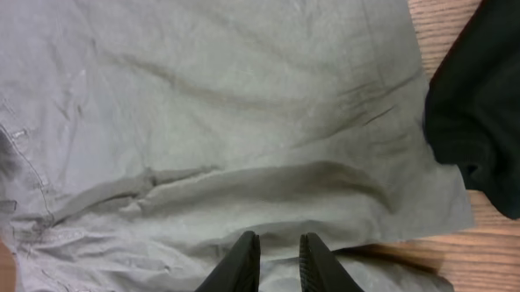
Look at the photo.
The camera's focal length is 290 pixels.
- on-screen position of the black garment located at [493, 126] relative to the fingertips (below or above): above
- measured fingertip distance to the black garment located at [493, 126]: 18.1 cm
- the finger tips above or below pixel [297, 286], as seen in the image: above
